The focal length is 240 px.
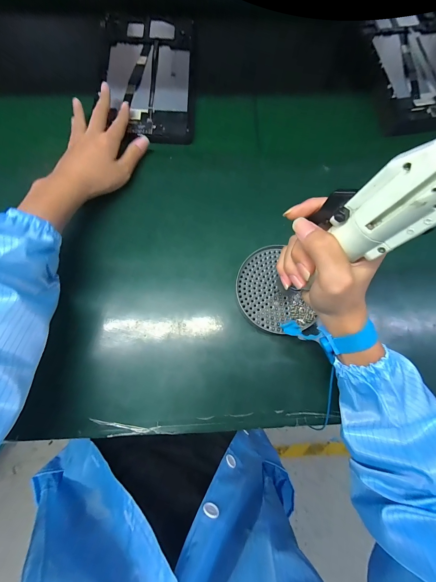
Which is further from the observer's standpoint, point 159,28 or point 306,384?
point 159,28

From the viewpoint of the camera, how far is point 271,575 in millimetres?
222

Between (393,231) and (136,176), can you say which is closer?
(393,231)

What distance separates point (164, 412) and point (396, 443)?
0.793ft

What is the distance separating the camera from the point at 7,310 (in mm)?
217

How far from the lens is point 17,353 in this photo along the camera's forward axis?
0.223 meters

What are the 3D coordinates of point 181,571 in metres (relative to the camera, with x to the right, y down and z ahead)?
(-0.033, 0.258, 0.224)

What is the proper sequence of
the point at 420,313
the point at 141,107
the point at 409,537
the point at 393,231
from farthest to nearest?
the point at 141,107 → the point at 420,313 → the point at 409,537 → the point at 393,231

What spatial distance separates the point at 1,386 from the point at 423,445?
37.7cm

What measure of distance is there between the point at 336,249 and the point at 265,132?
0.314 meters

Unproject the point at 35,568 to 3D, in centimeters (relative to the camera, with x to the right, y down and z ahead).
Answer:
(-14.4, 21.9, 19.2)

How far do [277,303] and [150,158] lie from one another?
0.912 ft

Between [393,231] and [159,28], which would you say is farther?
[159,28]

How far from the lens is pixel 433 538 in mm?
209

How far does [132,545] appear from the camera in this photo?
0.249 m

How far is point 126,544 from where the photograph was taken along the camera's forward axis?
0.253 meters

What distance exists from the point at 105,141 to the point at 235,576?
497mm

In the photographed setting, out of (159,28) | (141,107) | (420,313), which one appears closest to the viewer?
(420,313)

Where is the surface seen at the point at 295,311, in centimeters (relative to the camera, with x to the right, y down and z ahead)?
(9.9, 2.6, 31.0)

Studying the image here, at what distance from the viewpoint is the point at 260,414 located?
29.2cm

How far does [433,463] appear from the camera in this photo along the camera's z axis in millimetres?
207

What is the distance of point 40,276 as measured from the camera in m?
0.249

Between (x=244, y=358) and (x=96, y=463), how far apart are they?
0.866ft
